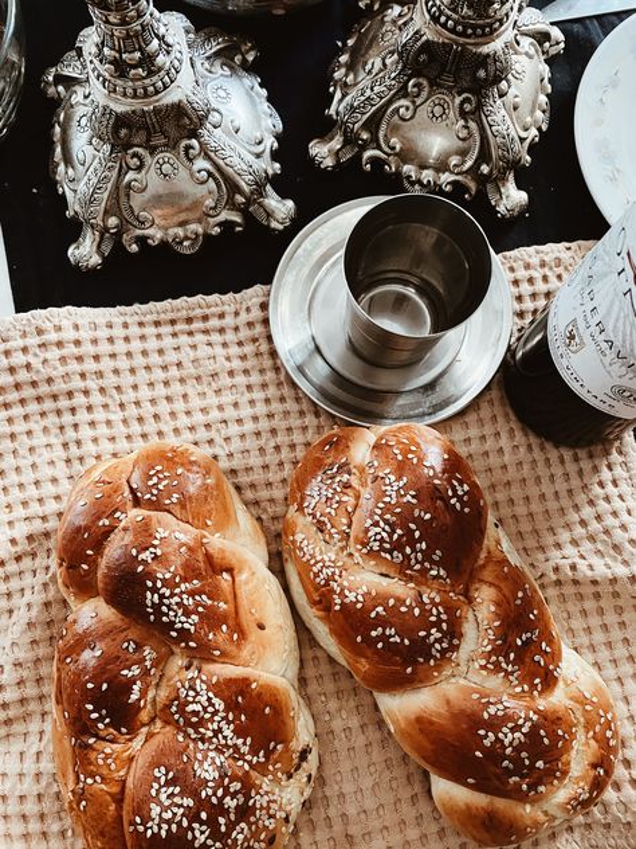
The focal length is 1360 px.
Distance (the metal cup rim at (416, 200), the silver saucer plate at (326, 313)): 8 cm.
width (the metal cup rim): 7 cm.
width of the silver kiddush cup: 7 cm.
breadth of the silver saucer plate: 12 cm.
